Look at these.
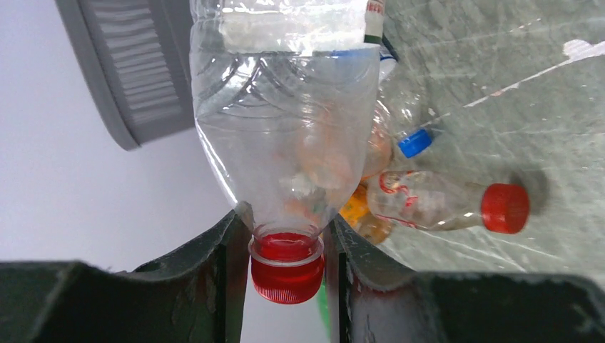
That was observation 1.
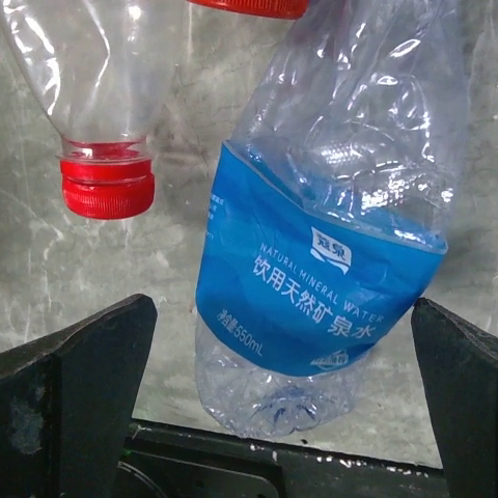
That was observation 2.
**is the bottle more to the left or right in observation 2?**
left

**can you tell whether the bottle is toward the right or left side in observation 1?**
right

